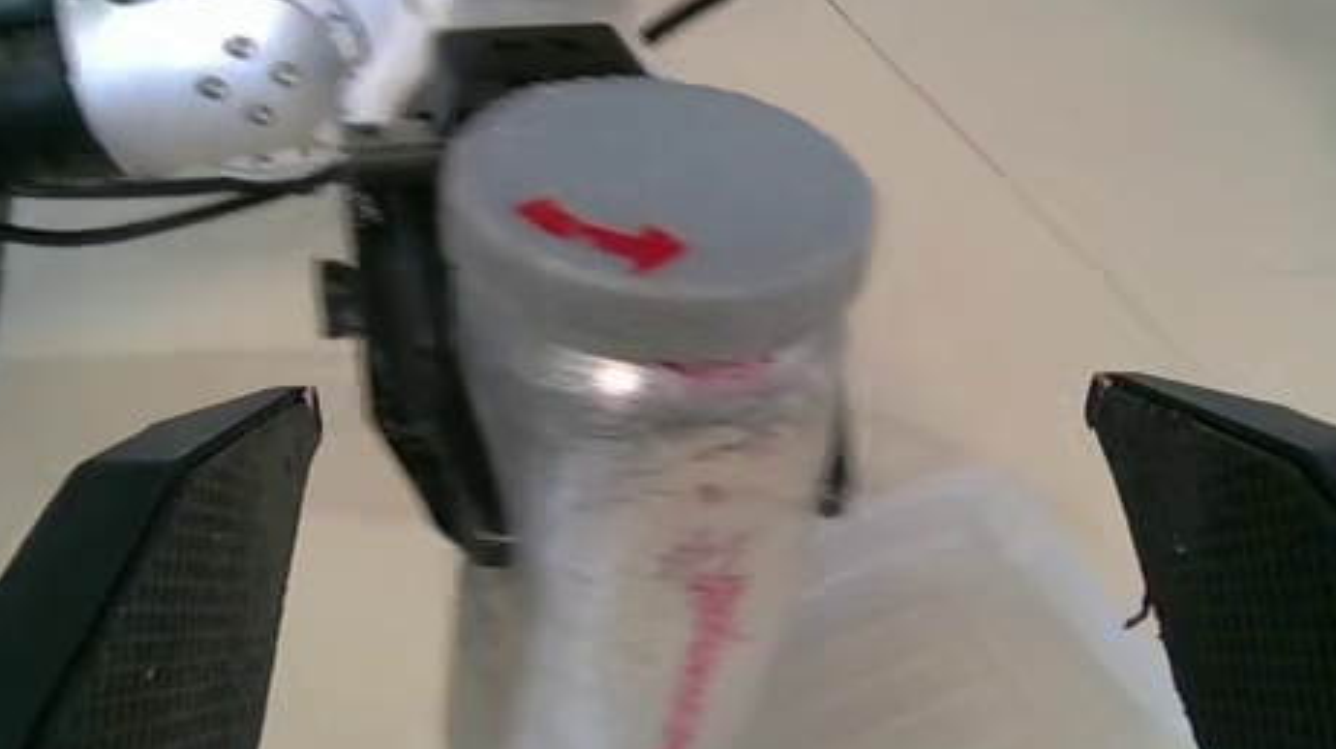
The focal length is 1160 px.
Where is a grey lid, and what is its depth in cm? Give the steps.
Pixel: (628, 216)
Opposite edges: (442, 219), (872, 219)
Span in the image = 872 − 442 = 430 px
Physical span ≈ 4.5 cm
Distance = focal length × physical span ÷ span in the image = 1160 × 4.5 ÷ 430 = 12.1 cm
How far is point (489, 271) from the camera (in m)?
0.12
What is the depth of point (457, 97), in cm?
18.2
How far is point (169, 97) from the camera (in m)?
0.25
